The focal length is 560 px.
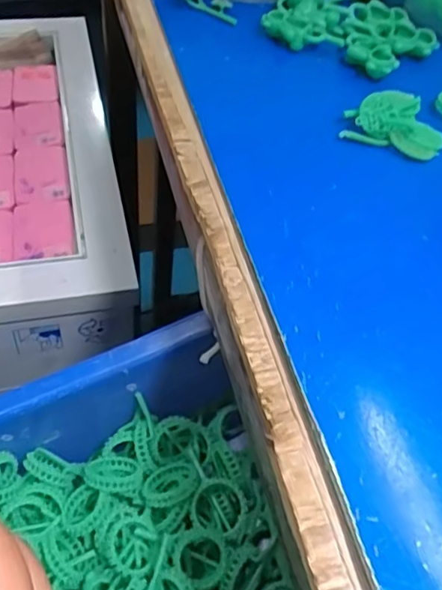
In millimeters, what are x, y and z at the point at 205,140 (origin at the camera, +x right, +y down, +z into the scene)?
(-7, -68, 239)

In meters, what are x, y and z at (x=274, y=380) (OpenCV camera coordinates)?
(0.016, 0.026, 0.175)

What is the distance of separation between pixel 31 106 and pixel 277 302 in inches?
17.35

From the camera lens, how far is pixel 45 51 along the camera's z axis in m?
0.589

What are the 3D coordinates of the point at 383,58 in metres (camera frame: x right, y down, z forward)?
(0.081, -0.118, 0.275)

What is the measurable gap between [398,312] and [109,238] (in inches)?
10.22

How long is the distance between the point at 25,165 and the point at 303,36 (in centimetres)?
28.8

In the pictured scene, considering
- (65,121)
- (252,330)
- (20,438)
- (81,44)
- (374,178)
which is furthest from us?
(81,44)

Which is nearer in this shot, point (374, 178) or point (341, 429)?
point (341, 429)

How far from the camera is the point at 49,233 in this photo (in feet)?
1.394

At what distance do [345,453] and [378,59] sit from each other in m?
0.202

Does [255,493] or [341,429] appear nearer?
[341,429]

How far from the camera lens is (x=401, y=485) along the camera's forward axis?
156mm

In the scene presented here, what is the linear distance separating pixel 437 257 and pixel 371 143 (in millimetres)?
65

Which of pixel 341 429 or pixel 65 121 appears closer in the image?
pixel 341 429

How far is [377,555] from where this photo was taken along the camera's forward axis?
14.5 cm

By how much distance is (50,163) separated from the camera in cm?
47.7

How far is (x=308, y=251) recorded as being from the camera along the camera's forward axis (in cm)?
20.3

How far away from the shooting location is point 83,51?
1.870 ft

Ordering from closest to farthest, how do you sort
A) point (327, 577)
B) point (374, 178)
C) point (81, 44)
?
1. point (327, 577)
2. point (374, 178)
3. point (81, 44)

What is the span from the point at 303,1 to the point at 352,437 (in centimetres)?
24.8

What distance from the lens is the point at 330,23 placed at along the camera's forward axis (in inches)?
11.64

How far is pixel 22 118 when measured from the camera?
20.33 inches
